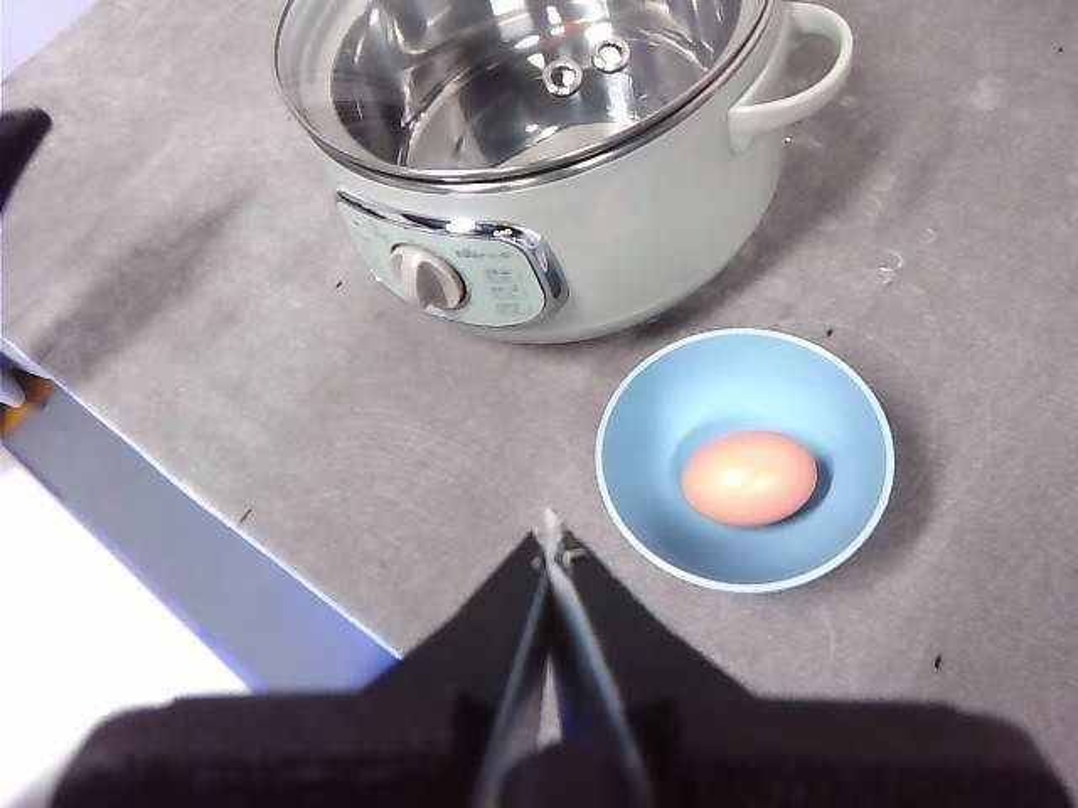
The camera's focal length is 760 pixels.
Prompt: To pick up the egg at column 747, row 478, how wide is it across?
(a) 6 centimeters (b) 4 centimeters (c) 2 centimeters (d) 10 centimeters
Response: (a) 6 centimeters

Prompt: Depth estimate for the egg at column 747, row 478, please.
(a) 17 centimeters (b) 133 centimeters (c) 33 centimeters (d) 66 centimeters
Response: (c) 33 centimeters

